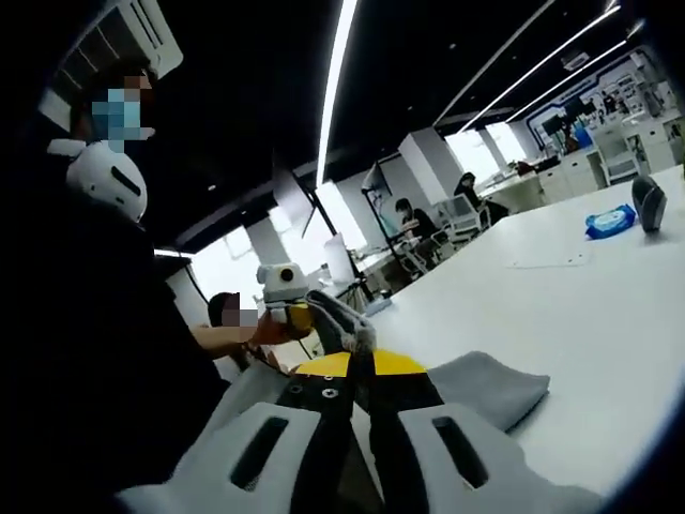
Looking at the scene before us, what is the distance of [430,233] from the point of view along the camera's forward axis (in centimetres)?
302.7

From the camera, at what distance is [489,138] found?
4.902m

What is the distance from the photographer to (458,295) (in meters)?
0.619

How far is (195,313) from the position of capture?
12.636ft

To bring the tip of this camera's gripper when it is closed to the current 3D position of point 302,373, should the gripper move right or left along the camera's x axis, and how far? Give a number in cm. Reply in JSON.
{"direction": "left", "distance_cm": 3.3}

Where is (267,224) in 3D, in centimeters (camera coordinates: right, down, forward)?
(-190.1, -53.9, 462.8)

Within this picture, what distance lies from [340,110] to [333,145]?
0.888m

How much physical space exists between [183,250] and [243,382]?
17.229ft

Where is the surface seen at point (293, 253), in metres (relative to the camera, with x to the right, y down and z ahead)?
(-1.267, 0.083, 4.587)

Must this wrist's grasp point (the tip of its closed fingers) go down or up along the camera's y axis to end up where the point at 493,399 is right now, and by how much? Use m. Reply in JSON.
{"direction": "down", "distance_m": 0.153}

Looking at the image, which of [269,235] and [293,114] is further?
[269,235]

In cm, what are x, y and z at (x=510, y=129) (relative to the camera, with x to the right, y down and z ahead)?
(469.4, -363.9, 493.5)

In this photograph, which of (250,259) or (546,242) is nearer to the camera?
(546,242)

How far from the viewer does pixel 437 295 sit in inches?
28.22

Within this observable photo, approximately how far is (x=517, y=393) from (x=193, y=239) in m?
5.295

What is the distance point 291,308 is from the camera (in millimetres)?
276

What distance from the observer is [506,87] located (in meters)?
3.401

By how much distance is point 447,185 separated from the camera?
4.194 metres

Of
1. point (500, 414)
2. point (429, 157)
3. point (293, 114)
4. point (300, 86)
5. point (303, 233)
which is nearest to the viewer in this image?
point (500, 414)

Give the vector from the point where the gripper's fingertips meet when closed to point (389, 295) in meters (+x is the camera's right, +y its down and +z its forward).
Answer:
(0.127, 0.130, 0.769)

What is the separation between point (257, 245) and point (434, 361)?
4.736 meters

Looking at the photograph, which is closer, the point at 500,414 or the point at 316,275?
the point at 500,414

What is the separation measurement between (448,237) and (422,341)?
300.4cm

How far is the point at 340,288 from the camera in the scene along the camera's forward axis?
1.089m

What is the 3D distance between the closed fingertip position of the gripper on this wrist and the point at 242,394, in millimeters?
279

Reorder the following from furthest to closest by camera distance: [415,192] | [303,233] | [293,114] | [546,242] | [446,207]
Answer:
[415,192] > [446,207] > [293,114] > [303,233] > [546,242]

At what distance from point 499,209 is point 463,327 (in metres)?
3.027
